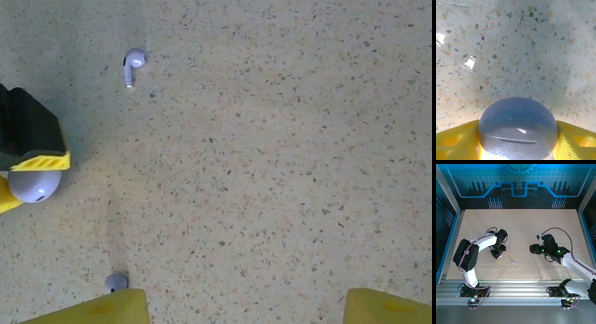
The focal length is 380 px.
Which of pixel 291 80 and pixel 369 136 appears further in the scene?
pixel 291 80

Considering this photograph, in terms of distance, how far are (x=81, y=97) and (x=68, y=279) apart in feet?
0.520

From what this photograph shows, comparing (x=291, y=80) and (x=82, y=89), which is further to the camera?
(x=82, y=89)

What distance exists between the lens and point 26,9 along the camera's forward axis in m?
0.434

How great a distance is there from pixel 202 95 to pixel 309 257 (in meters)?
0.144

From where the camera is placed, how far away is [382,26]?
0.800 ft

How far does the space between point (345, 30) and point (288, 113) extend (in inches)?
2.70

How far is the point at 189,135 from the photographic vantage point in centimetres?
29.0

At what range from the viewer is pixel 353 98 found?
0.240m

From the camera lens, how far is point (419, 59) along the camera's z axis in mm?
228

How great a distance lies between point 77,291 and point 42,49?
248 millimetres

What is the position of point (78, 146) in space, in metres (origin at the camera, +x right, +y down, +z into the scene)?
(-0.118, -0.014, 0.339)

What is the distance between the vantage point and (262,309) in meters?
0.231

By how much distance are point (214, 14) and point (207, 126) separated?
97 millimetres

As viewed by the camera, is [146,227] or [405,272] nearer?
[405,272]

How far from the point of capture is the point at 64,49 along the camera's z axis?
0.385 m

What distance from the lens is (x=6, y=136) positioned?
250mm

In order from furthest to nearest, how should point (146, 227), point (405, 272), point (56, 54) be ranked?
point (56, 54) → point (146, 227) → point (405, 272)

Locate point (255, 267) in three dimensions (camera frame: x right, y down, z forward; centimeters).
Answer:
(2.5, 6.7, 24.0)

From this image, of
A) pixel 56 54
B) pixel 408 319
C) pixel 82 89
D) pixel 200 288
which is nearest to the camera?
pixel 408 319

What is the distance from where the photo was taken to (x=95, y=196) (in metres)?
0.316

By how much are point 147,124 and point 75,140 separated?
77 millimetres

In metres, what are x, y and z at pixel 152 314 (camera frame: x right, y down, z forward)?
(-0.043, 0.105, 0.264)
